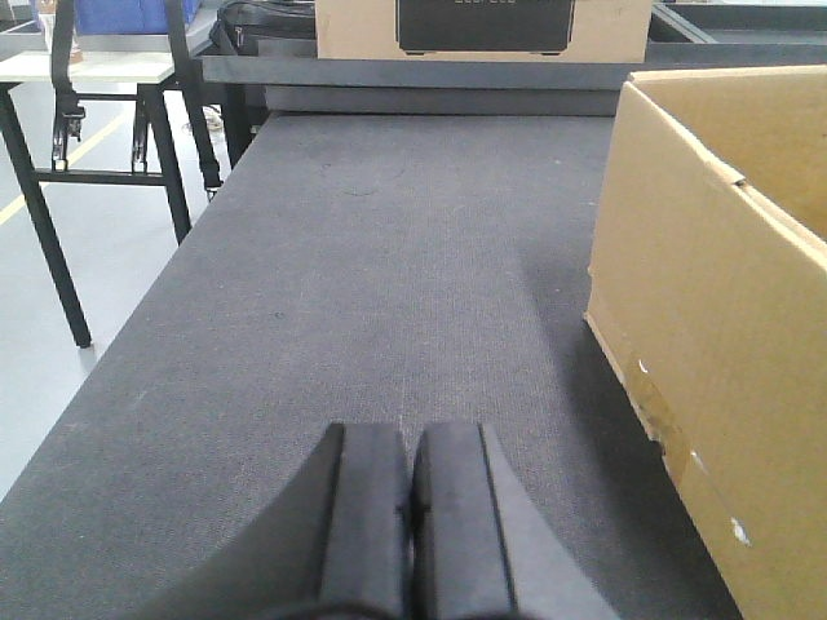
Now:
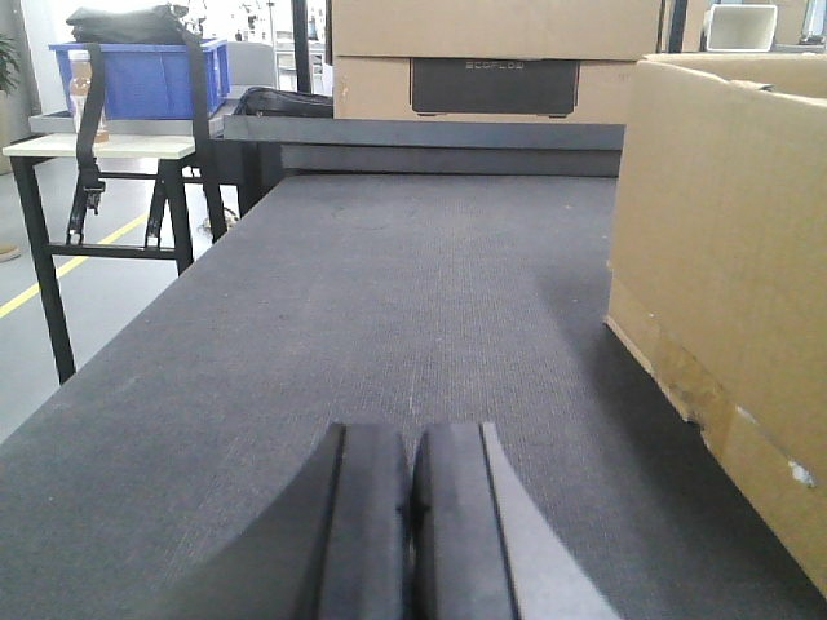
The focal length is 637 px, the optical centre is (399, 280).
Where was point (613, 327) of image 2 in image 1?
[591, 326]
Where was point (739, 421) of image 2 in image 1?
[694, 464]
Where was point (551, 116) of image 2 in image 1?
[543, 54]
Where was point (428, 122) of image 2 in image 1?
[416, 61]
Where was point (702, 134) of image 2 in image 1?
[679, 196]
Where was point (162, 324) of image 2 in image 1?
[163, 325]
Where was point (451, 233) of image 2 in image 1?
[440, 200]
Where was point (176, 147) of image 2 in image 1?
[154, 70]
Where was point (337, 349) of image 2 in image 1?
[332, 356]
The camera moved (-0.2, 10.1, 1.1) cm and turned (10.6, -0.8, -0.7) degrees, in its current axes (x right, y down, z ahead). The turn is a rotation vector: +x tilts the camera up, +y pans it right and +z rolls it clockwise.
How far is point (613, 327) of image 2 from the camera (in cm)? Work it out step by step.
Same point in image 1: (591, 326)
Lens distortion: small
Without the rotation = (591, 326) rotated by (-10.6, 0.8, 0.7) degrees = (606, 450)
Shift in y = 450 - 327 = 123 px
Pixels from centre = 450 - 280 = 170 px
Depth = (focal length * move down - pixels from centre * move ahead) / shift = (637 * 10.1 - 170 * 1.1) / 123 = (6433.7 - 187) / 123 = 6246.7 / 123 = 50.8 cm
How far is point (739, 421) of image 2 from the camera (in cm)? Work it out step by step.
Same point in image 1: (694, 464)
Lens distortion: small
Without the rotation = (694, 464) rotated by (-10.6, 0.8, 0.7) degrees = (725, 606)
Shift in y = 606 - 421 = 185 px
Pixels from centre = 606 - 280 = 326 px
Depth = (focal length * move down - pixels from centre * move ahead) / shift = (637 * 10.1 - 326 * 1.1) / 185 = (6433.7 - 358.6) / 185 = 6075.1 / 185 = 32.8 cm
